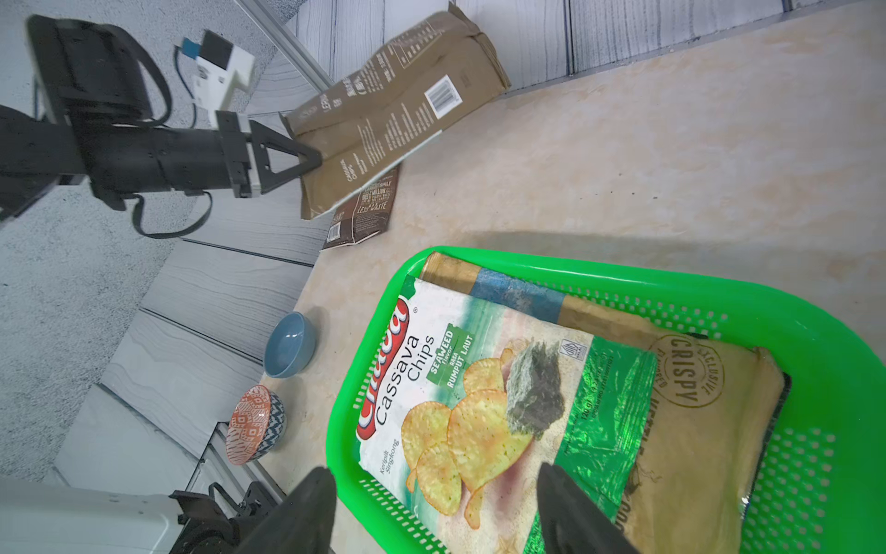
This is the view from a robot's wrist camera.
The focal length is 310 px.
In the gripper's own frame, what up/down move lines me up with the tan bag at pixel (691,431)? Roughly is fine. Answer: Move the gripper 6 cm down.
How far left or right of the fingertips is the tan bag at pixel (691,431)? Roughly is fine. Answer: 15 cm right or so.
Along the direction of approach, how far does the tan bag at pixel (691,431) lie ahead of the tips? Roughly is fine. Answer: It's 7 cm.
